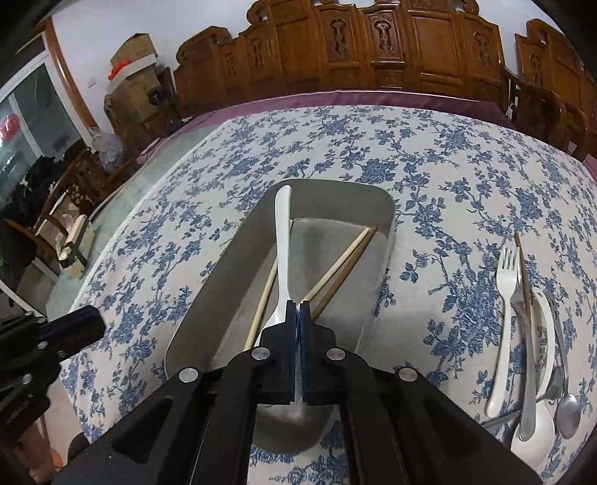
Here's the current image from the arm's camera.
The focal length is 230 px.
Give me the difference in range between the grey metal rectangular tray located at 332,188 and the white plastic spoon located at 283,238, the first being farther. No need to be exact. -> 5 cm.
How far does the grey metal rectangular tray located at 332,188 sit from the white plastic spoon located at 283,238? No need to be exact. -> 8 cm.
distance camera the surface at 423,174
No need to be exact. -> 26 cm.
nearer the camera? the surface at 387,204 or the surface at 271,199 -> The surface at 387,204.
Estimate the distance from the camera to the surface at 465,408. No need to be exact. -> 10 cm.
